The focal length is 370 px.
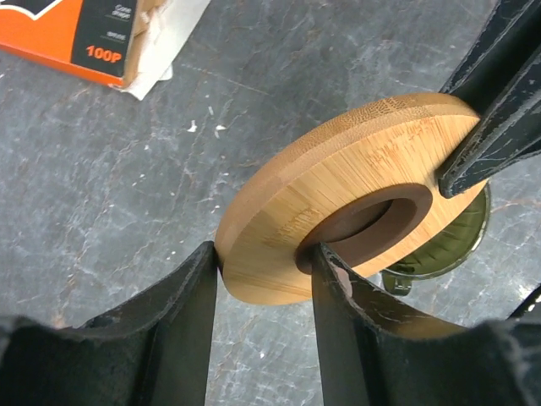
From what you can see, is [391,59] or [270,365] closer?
[391,59]

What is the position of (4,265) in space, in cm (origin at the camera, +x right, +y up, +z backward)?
(-25.4, -5.9, -34.4)

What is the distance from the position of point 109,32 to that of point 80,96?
0.275 feet

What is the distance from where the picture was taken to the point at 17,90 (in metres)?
0.33

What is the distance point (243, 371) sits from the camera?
14.11 inches

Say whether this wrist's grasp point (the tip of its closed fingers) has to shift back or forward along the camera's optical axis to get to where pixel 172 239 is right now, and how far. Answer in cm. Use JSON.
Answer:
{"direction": "forward", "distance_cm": 19.5}

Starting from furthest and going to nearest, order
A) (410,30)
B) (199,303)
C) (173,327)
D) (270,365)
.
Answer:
(270,365) > (410,30) > (199,303) > (173,327)

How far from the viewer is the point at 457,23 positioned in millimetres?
327

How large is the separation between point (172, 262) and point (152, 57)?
184mm

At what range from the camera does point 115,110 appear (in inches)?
13.03

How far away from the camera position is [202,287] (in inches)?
3.80

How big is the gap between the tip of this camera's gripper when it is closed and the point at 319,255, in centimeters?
3.2

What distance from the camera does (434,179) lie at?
0.438 feet

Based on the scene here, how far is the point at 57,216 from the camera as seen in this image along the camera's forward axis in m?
0.34

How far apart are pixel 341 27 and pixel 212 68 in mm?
121

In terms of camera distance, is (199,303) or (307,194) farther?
(307,194)

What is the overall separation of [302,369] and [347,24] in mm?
327

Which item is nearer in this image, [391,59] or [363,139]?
[363,139]

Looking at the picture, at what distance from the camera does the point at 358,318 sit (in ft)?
0.24

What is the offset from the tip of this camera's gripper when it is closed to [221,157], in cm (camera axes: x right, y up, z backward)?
(-4.2, 6.1, -18.7)

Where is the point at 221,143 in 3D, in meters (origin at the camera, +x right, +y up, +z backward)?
(-0.046, 0.054, -0.335)

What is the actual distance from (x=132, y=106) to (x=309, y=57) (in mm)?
167

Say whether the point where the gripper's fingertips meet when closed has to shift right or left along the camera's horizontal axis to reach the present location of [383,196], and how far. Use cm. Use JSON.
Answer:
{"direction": "right", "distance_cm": 4.2}

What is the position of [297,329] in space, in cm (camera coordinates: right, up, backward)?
(2.6, -12.3, -35.5)

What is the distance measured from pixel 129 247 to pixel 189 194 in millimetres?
77

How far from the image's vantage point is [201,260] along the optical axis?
0.12m

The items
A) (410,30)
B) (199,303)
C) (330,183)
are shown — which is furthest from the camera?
(410,30)
